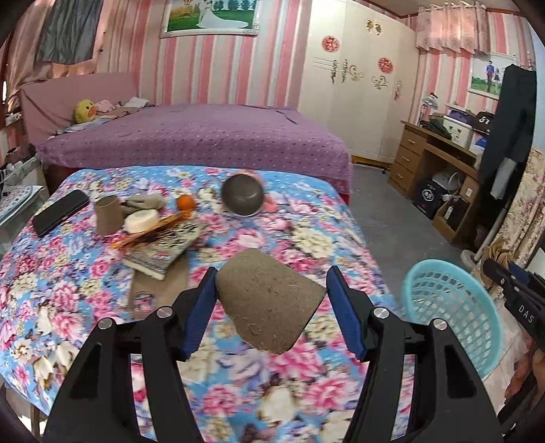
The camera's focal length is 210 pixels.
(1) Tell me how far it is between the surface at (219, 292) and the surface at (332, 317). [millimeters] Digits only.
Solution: 168
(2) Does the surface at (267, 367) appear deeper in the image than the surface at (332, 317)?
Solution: no
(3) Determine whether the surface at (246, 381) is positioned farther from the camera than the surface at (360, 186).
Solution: no
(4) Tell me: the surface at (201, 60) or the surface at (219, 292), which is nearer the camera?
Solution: surface at (219, 292)
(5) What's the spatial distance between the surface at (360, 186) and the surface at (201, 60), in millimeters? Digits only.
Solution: 2527
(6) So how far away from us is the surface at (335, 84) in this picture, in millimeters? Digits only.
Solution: 1997
